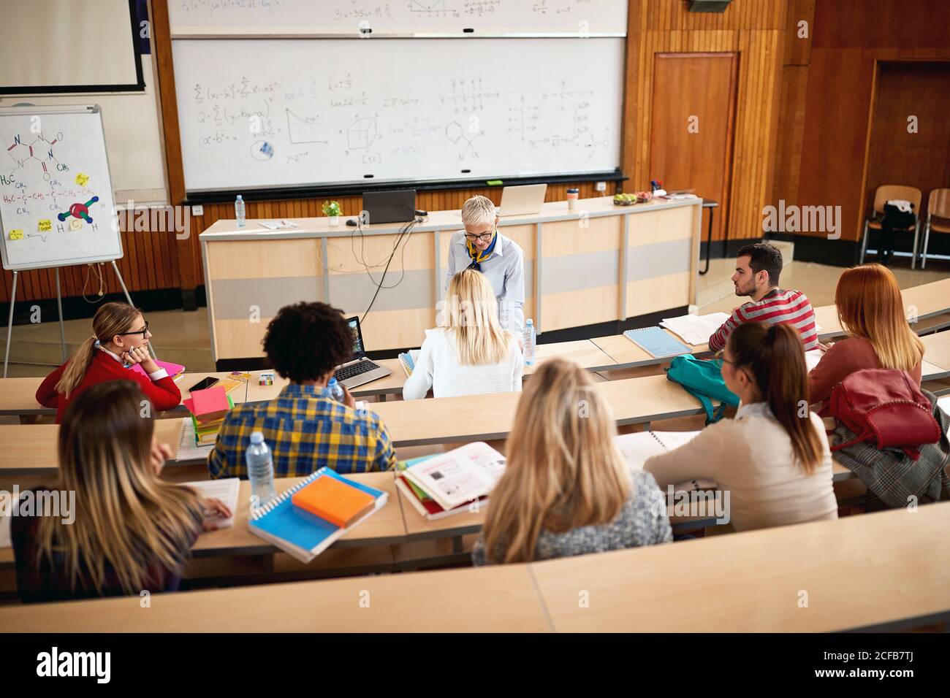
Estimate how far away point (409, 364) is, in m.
4.05
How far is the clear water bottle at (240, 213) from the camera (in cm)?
589.5
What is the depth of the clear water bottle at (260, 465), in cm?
242.4
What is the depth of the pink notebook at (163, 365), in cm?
386.3
